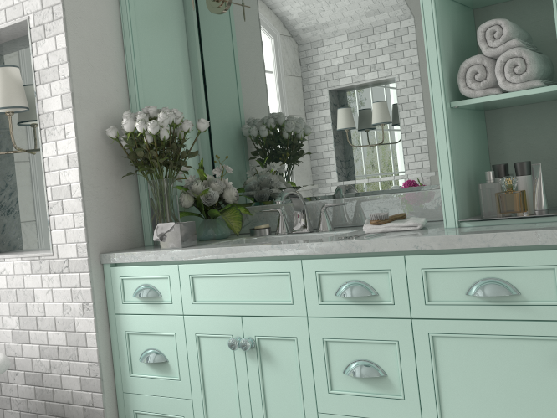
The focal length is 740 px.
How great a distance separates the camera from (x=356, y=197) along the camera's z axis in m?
3.38

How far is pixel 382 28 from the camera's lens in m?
3.26

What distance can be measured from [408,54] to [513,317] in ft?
4.38

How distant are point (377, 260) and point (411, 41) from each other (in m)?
1.12

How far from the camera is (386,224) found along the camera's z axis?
285 centimetres

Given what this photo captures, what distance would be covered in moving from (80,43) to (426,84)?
1.55 metres

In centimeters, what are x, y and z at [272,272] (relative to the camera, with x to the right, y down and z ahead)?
(-2, 24, 281)

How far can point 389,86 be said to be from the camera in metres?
3.27

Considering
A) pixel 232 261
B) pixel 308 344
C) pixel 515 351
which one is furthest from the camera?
pixel 232 261

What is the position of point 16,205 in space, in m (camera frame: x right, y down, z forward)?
(-1.36, -0.02, 3.78)

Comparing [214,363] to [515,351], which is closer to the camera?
[515,351]

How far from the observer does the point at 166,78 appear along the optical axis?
3687mm

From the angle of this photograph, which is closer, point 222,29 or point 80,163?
point 80,163

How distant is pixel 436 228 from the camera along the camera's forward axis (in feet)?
9.13

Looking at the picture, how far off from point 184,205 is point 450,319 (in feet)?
4.83

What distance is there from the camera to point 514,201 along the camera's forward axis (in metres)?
13.2

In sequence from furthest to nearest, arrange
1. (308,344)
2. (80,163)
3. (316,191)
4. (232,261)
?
1. (316,191)
2. (80,163)
3. (232,261)
4. (308,344)

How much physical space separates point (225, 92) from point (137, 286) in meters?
1.13

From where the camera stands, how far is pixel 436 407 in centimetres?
250

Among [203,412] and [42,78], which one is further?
[42,78]

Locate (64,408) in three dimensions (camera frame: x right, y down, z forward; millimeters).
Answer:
(-989, 921, 3406)

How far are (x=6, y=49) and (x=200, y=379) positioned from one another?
1988 mm

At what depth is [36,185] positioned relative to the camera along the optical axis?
368cm
